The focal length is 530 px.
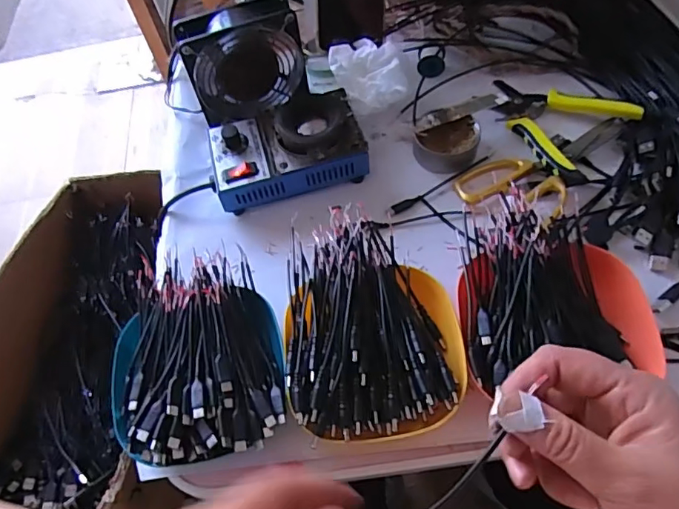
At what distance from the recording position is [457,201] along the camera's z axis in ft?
1.66

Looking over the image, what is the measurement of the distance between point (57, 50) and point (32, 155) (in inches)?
16.03

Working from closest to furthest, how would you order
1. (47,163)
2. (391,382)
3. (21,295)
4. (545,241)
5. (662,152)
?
(391,382)
(545,241)
(662,152)
(21,295)
(47,163)

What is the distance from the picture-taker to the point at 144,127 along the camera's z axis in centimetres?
126.4

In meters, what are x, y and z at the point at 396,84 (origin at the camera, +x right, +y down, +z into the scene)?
(0.059, -0.177, 0.555)

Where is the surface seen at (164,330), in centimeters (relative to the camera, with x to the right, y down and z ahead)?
(-14.2, 6.2, 42.2)

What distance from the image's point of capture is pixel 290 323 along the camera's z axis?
1.392 feet

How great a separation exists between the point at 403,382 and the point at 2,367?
0.57 meters

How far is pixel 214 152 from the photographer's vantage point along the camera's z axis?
52.0cm

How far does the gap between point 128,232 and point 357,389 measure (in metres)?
0.50

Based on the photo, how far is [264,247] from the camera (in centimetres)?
50.4

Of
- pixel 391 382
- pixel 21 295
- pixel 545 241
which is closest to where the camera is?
pixel 391 382

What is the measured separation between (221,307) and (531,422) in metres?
0.26

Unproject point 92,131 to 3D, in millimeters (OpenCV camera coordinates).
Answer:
(-656, -327, 1366)

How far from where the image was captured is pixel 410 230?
0.50 m

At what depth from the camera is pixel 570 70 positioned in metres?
0.57

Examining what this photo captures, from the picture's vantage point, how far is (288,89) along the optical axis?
57.2cm

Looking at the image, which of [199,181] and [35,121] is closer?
[199,181]

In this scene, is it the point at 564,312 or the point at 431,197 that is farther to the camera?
the point at 431,197

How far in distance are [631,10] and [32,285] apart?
2.686 ft

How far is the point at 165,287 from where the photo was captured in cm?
43.8

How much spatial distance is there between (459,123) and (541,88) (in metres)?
0.11

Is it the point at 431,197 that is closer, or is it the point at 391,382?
the point at 391,382
